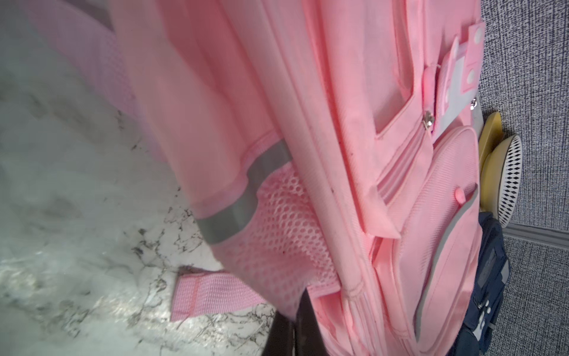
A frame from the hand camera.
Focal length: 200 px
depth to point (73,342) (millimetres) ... 98
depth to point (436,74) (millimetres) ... 166
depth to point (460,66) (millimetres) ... 183
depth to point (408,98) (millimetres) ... 149
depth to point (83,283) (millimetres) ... 98
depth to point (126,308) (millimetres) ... 109
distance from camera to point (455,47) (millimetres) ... 171
